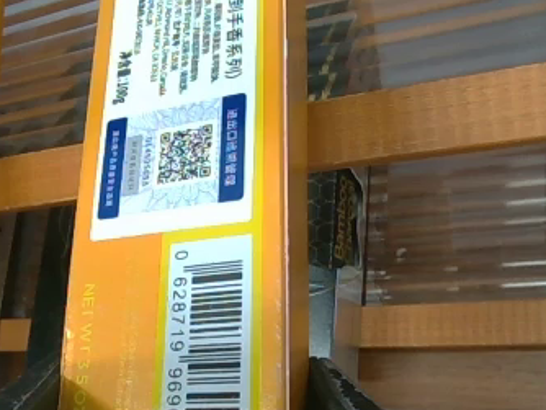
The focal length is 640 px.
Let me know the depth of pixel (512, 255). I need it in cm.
30.7
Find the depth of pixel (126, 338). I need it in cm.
11.7
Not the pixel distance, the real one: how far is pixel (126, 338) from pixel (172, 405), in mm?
16
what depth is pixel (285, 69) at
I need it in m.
0.132
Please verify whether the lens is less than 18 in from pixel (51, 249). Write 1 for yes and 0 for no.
1
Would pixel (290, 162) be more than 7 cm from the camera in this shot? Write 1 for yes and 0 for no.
1
